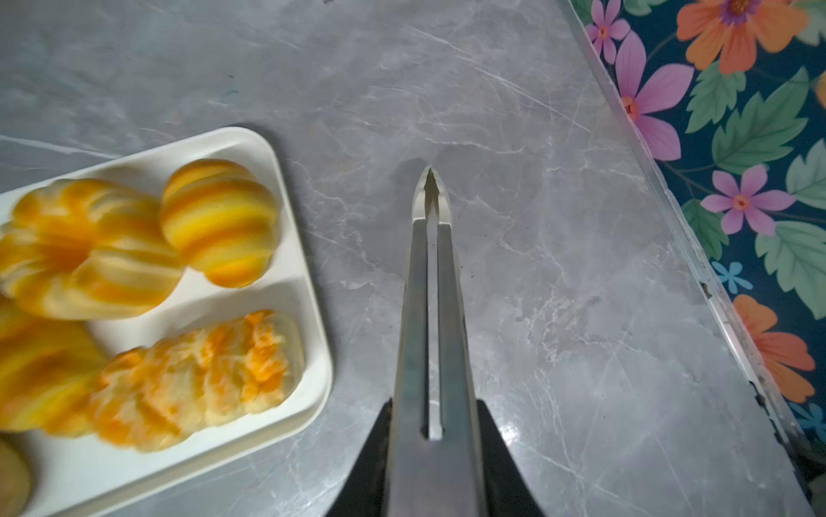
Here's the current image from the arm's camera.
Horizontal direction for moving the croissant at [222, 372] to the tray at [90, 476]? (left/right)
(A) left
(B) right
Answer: A
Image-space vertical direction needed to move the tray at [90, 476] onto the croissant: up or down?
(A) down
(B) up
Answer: B
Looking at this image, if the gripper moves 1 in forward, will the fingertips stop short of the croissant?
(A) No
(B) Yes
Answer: B
